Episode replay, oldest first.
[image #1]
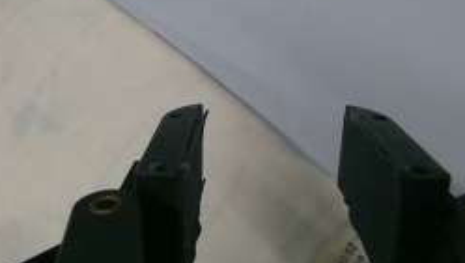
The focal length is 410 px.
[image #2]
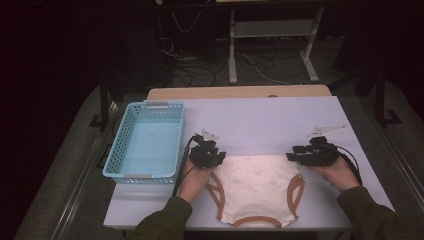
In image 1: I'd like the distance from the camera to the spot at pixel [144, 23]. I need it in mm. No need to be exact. 195
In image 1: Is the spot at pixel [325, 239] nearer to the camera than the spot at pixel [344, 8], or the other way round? spot at pixel [325, 239]
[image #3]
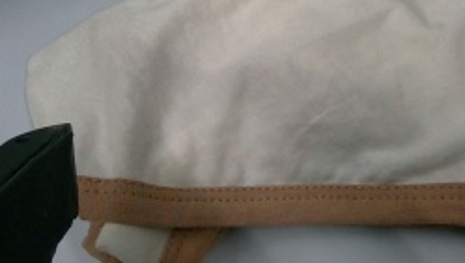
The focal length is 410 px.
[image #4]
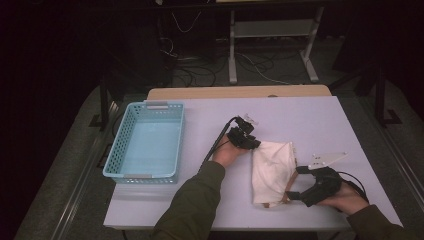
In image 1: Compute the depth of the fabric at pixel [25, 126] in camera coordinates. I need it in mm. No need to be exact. 179
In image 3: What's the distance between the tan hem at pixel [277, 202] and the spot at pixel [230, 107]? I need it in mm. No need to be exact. 35
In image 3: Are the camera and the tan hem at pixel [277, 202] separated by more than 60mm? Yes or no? yes
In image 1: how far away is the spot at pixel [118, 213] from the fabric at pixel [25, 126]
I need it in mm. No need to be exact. 134
